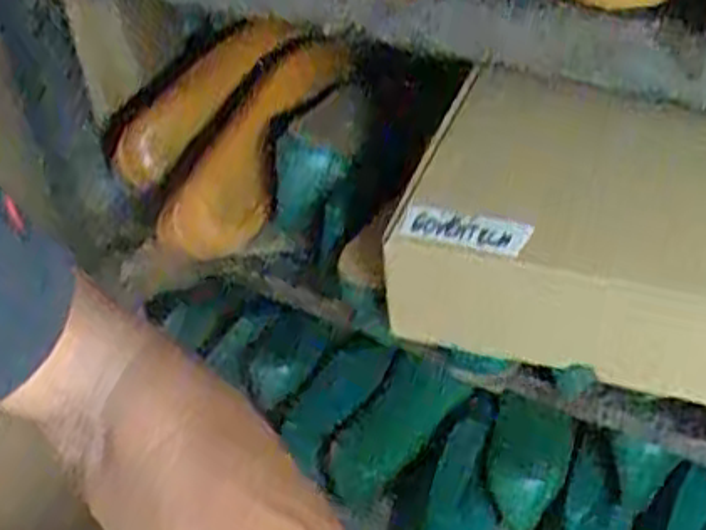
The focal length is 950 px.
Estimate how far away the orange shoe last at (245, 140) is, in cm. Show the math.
Edges: (331, 41), (186, 258)
True span ~ 23.0 cm
Span in the image = sqrt((331 - 186)**2 + (258 - 41)**2) = 261 px
Depth = focal length * true span / span in the image = 950 * 23.0 / 261 = 83.7 cm
